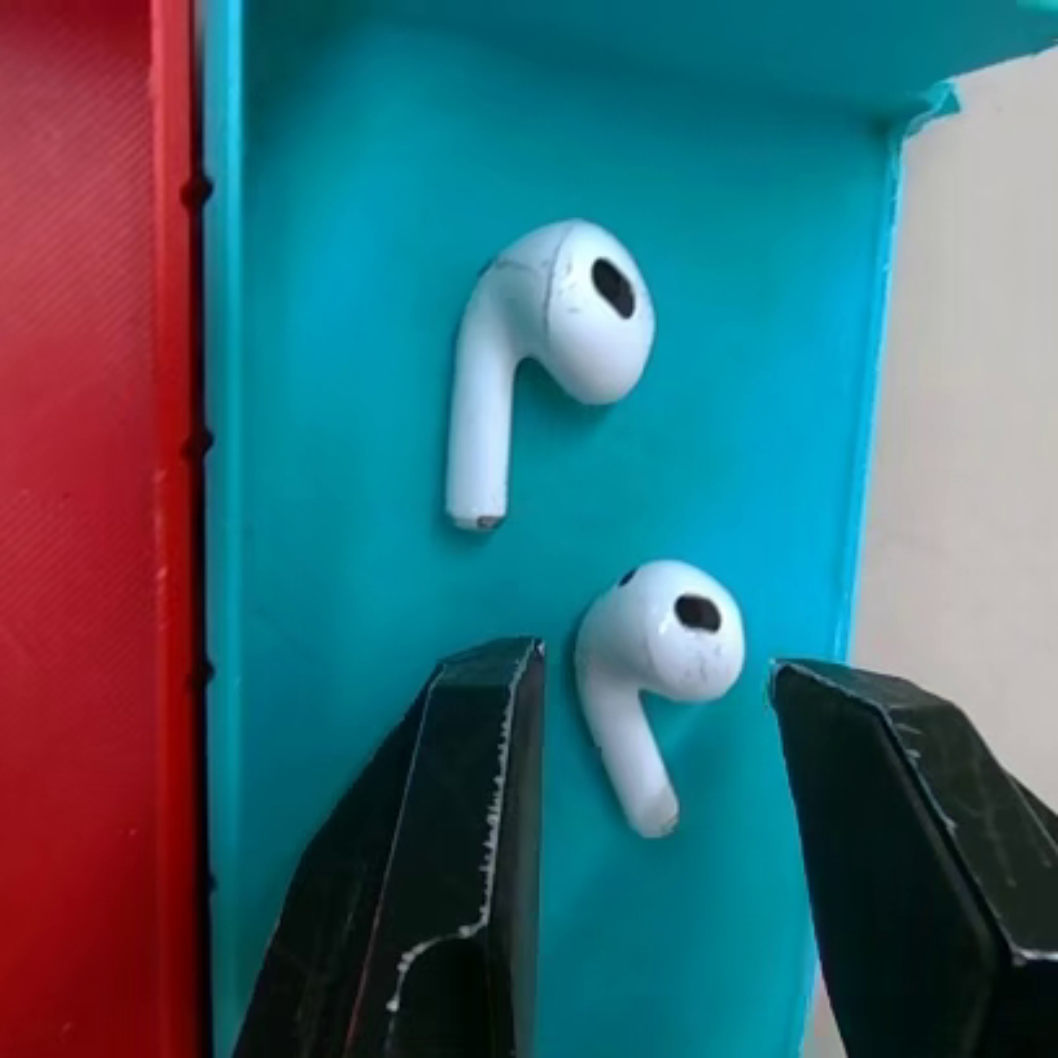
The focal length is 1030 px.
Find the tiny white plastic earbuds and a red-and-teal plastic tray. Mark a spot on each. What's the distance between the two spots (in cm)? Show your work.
Tiny white plastic earbuds: pixel (654, 680), depth: about 10.8 cm
Red-and-teal plastic tray: pixel (9, 859), depth: about 9.7 cm
Offset across the image: about 6.4 cm
Depth offset = 10.8 - 9.7 = 1.1 cm
Total distance = sqrt(offset across the image^2 + depth offset^2) = sqrt(6.4^2 + 1.1^2) = 6.5 cm
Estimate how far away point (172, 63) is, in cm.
6.7
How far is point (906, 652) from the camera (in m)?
0.133
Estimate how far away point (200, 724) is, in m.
0.089
